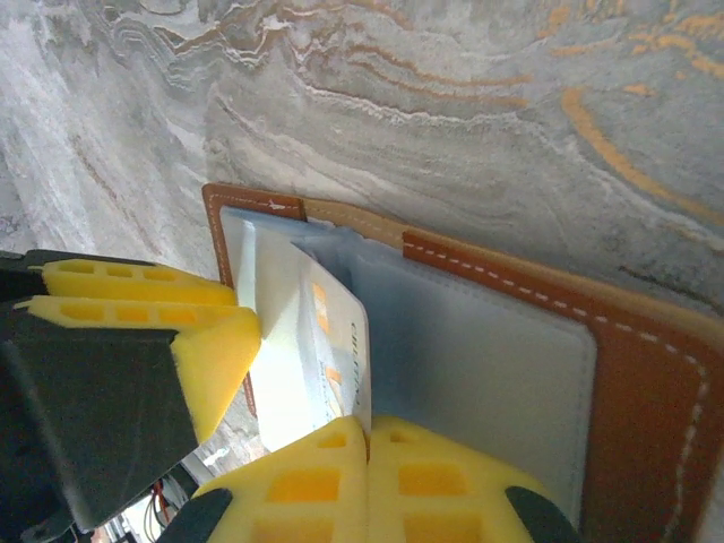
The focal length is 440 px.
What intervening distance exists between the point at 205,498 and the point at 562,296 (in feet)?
0.208

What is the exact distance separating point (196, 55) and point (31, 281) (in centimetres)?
8.6

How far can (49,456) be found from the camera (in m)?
0.106

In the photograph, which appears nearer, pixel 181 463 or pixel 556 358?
pixel 556 358

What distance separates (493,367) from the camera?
0.087 m

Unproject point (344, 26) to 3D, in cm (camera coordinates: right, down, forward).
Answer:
(-0.4, -5.3, 9.5)

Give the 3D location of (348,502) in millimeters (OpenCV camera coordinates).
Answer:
(-2, 32, 60)

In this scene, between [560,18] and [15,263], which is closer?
[560,18]

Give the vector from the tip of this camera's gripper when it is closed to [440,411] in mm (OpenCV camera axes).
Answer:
(17, -3, 9)

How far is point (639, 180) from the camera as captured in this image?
66 millimetres

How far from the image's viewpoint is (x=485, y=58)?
0.076 m

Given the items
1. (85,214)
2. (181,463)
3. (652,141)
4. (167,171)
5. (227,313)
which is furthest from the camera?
(181,463)

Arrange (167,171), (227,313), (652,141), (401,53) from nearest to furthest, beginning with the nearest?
(652,141)
(401,53)
(227,313)
(167,171)

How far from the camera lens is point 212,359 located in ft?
0.413

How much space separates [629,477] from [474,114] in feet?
0.227

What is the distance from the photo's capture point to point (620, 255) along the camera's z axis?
0.071 meters

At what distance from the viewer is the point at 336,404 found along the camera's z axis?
11.4 centimetres

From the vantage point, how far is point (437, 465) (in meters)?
0.071

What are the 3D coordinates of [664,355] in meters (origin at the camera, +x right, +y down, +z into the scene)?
(0.045, 0.013, 0.065)

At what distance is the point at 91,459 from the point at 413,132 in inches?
4.37

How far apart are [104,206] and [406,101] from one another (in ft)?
0.830

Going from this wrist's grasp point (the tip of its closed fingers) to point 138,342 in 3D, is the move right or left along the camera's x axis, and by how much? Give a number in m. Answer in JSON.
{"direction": "left", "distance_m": 0.057}

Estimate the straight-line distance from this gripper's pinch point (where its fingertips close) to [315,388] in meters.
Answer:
0.039

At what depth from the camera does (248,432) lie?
224 millimetres

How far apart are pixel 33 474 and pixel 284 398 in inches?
2.83

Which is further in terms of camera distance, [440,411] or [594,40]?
[440,411]

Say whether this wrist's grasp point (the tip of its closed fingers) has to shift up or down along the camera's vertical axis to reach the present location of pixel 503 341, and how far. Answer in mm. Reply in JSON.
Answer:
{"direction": "up", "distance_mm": 22}
